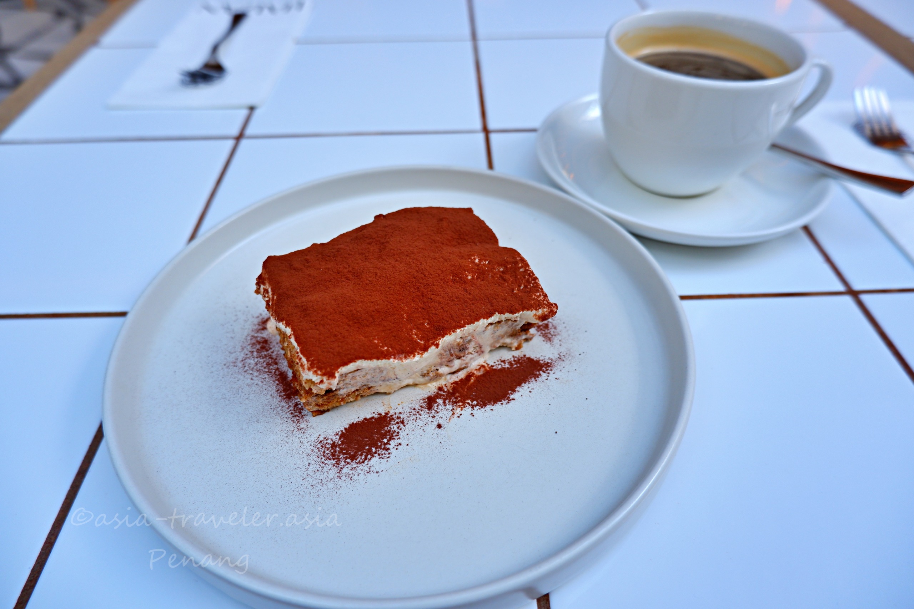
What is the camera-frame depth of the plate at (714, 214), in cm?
31.6
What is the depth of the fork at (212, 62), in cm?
45.7
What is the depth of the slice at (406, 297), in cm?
23.1
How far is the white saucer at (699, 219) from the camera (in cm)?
31.6
